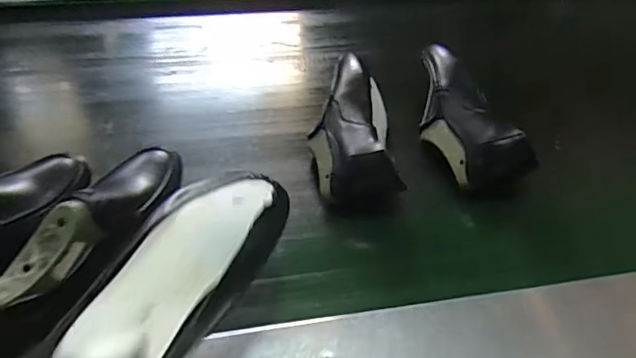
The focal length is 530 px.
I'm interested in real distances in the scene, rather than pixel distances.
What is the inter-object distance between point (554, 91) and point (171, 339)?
140.6 centimetres

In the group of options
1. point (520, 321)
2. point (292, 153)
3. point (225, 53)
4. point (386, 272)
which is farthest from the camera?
point (225, 53)

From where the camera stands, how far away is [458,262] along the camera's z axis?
0.716 meters

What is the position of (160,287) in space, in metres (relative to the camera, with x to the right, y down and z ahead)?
(-0.109, 0.075, 0.366)

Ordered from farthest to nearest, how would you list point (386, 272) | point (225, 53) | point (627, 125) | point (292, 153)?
point (627, 125)
point (225, 53)
point (292, 153)
point (386, 272)

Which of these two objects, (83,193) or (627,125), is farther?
(627,125)

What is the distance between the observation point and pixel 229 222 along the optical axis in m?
0.427

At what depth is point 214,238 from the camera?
41.0 centimetres

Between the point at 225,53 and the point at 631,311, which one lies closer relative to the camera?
the point at 631,311

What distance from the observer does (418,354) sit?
468 mm

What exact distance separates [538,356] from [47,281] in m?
0.434

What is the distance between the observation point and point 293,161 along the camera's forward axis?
0.717 m

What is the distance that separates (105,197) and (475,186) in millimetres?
432

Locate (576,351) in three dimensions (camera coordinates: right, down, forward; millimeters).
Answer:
(232, 155, 473)

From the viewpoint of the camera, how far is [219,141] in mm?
747

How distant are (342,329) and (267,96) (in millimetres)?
460

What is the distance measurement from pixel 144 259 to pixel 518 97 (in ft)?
4.407

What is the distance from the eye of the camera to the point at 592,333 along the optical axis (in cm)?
48.6

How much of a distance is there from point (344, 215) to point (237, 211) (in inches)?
8.65

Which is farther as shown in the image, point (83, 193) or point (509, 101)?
point (509, 101)

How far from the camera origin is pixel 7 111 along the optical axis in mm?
2148

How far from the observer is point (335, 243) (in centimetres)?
63.1

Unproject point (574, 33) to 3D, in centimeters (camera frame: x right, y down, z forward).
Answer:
(70.0, -39.7, 143.8)
